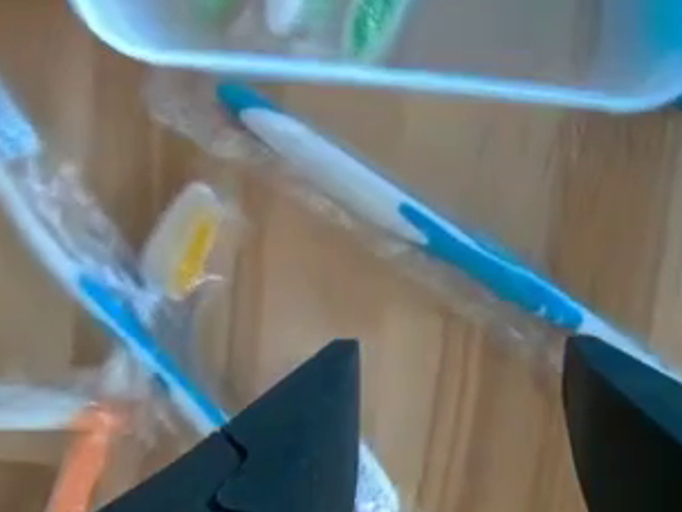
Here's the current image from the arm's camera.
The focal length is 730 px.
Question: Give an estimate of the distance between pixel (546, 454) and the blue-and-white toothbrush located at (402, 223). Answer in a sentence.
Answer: The distance is about 7.9 cm.

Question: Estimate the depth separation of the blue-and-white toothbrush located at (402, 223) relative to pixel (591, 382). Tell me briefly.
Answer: Estimated 11.2 cm.

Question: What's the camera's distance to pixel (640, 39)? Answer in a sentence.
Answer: I'd say 19.2 cm.

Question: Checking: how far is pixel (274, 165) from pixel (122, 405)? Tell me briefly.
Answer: ~8.1 cm

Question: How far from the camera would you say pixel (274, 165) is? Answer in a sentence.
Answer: The camera is 20.4 cm from pixel (274, 165).

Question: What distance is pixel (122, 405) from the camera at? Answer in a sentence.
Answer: I'd estimate 21.2 cm.

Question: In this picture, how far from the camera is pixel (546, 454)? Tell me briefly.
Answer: About 20.7 cm.

